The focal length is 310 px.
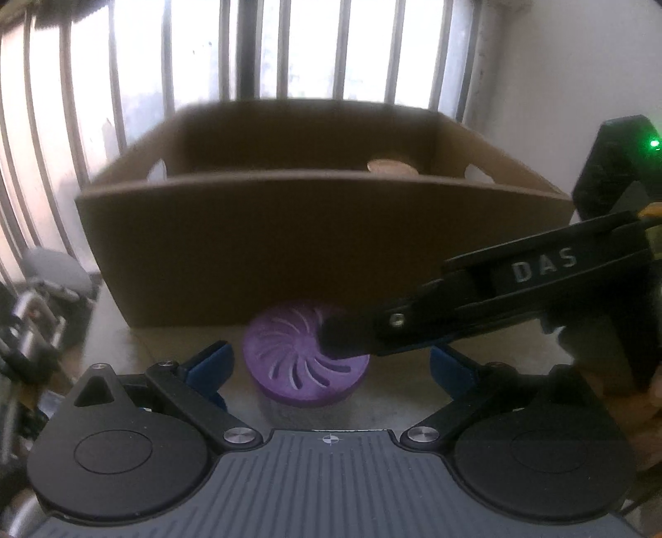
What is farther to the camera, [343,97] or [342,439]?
[343,97]

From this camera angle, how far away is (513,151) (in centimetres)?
67.2

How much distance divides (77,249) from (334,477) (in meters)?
0.824

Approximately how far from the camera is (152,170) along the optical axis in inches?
9.59

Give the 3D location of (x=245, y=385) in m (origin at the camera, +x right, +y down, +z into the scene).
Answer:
(-0.058, 0.072, 0.187)

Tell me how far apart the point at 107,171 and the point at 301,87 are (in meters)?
0.481

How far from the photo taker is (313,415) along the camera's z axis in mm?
177

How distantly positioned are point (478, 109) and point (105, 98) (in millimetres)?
848

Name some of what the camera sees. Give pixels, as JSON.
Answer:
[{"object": "cardboard box", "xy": [323, 244]}]

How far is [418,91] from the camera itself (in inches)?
22.97

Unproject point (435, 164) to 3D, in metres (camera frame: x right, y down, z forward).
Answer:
(0.147, -0.158, 0.409)

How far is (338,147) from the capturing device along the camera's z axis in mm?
368

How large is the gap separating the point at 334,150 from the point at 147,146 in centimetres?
22.6

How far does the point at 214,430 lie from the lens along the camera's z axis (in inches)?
2.50

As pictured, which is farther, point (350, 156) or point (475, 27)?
point (475, 27)

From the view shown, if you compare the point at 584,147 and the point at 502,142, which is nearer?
the point at 584,147

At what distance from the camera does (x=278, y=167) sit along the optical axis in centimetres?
36.9

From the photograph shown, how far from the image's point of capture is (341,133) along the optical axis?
0.357 metres
